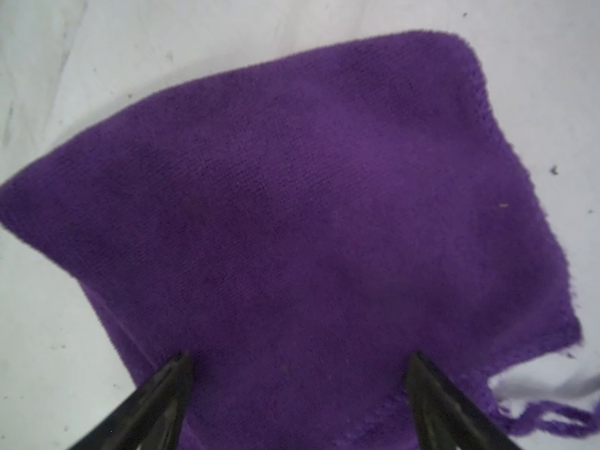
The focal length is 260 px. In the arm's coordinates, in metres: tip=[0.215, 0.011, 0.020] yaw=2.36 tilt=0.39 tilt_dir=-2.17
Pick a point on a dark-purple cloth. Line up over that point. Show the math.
Dark-purple cloth: at (299, 190)
Spot straight below the gripper: (304, 362)
Gap right in the image ≈ -0.003 m
Gap up in the image ≈ 0.061 m
Image right, in the arm's axes = (cos(yaw), sin(yaw)) = (cos(2.36), sin(2.36)) = (-0.710, 0.704)
Image up, in the arm's axes = (-sin(yaw), cos(yaw)) = (-0.704, -0.710)
Move = gap right × image right + gap up × image up = -0.003 × (-0.710, 0.704) + 0.061 × (-0.704, -0.710) = (-0.041, -0.045) m
New position = tip + move = (0.215, 0.011) + (-0.041, -0.045) = (0.174, -0.034) m
Distance to move = √((-0.041)² + (-0.045)²) = 0.061 m
Lined up before moving (within 0.02 m)? 0.061 ≥ 0.02, so no
